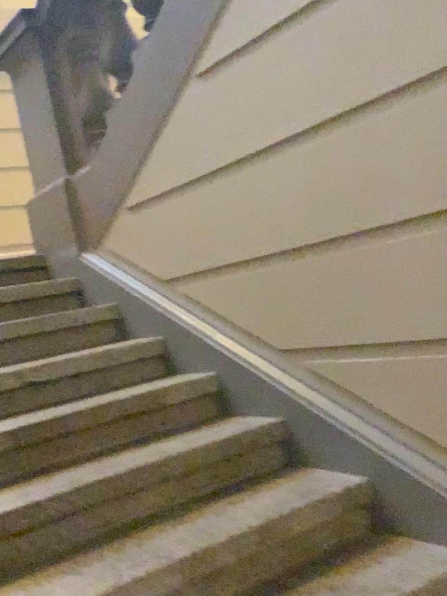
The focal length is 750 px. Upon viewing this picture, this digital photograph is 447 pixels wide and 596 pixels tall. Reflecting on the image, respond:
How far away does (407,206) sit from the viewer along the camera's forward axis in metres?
1.85

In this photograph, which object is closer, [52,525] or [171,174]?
[52,525]

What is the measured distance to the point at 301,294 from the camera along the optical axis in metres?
2.23

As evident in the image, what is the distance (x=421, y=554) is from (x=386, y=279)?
695 mm

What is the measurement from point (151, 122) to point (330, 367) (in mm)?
1215

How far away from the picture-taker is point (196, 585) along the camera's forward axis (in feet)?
5.47

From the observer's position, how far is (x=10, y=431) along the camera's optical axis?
7.17 ft

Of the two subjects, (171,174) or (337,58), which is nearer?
(337,58)

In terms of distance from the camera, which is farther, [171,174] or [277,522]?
[171,174]

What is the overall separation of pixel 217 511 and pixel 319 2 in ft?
4.47

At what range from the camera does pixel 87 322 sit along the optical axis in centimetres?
302

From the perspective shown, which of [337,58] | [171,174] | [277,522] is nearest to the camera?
[277,522]

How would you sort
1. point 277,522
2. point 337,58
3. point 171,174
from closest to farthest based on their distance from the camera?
point 277,522, point 337,58, point 171,174

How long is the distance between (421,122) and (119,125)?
1556 mm

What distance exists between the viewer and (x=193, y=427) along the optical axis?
2403mm

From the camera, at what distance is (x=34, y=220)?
3661 mm

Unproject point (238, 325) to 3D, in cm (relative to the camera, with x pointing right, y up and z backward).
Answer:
(5, -9, -253)

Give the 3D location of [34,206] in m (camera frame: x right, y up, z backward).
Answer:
(-0.90, 0.44, -3.66)

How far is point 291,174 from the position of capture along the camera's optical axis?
219 cm

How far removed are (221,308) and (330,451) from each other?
0.69 meters

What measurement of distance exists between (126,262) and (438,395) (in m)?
1.64

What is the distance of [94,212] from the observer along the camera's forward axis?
3272mm

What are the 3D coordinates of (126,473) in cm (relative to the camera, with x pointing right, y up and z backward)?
(-26, -46, -196)
